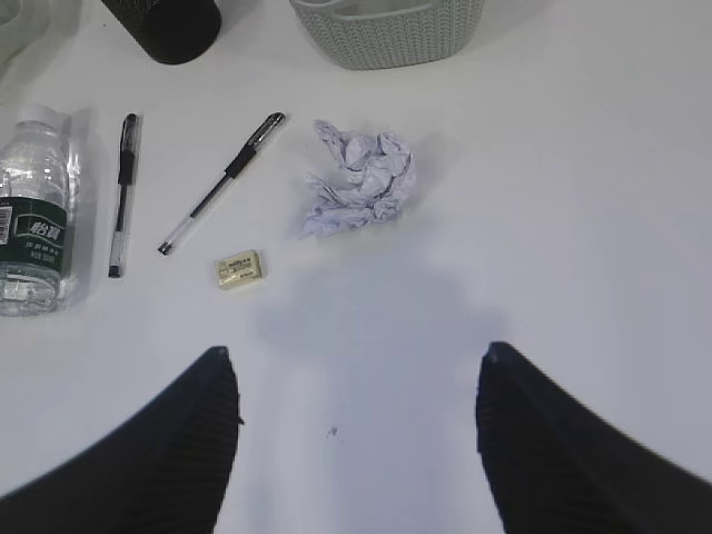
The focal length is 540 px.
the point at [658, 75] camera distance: 400 millimetres
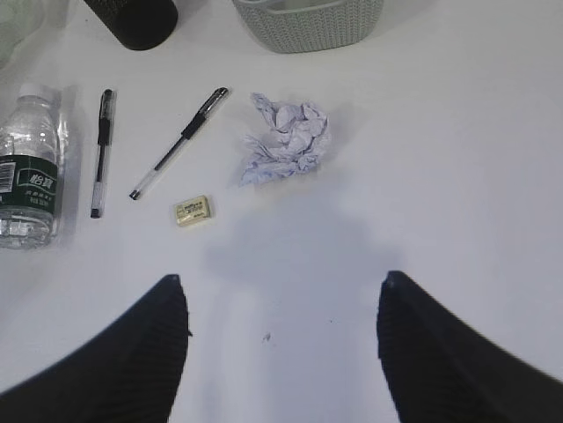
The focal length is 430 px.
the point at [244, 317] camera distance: 384 millimetres
